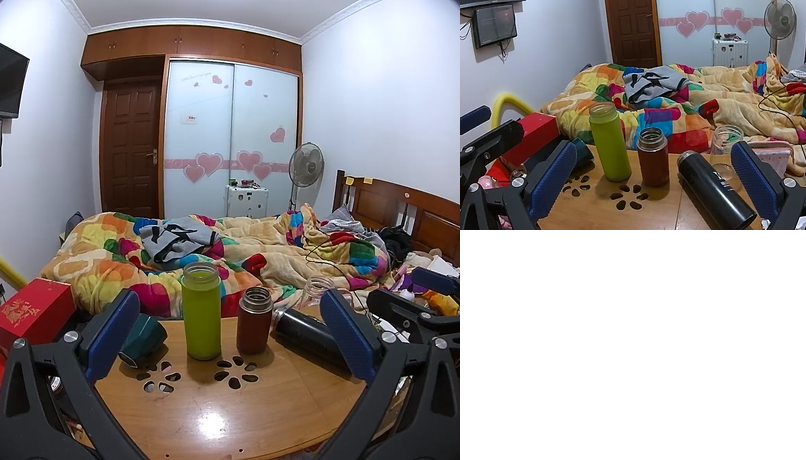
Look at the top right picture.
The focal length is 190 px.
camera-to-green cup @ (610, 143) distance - 35.2 cm
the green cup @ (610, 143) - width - 6.2 cm
